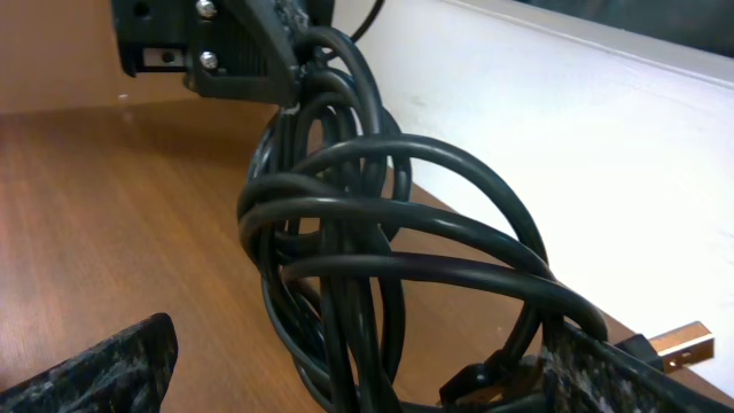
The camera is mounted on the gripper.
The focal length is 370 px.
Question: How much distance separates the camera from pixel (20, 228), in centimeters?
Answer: 51.7 cm.

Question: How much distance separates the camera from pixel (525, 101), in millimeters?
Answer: 622 mm.

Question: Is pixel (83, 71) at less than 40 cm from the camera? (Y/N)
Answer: N.

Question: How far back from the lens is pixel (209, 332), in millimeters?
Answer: 449 mm.

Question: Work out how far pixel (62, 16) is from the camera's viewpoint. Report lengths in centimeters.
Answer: 71.1 cm.

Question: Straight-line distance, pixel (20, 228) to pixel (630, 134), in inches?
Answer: 34.4 in.

